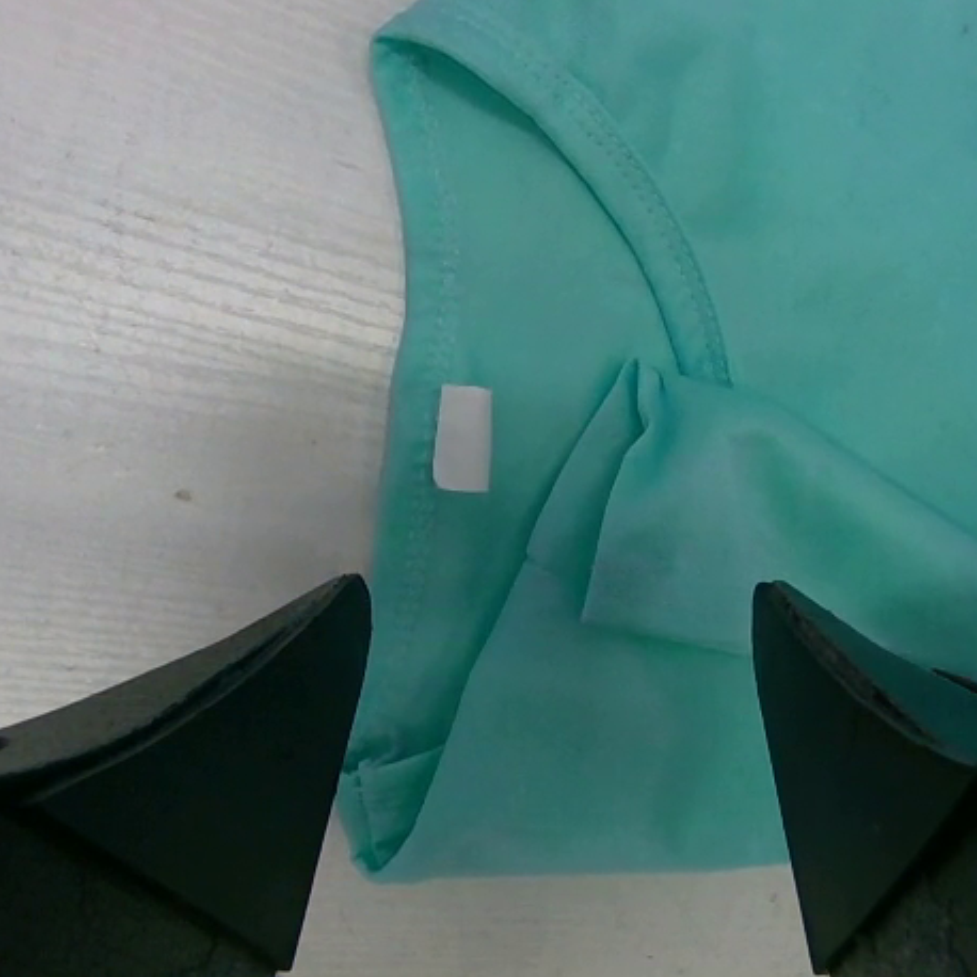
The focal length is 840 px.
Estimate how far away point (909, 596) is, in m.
0.239
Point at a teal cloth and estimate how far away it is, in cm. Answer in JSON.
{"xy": [847, 286], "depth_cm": 23.8}
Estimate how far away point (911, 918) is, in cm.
7.6
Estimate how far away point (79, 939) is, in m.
0.068
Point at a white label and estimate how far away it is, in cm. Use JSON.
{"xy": [463, 404], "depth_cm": 20.7}
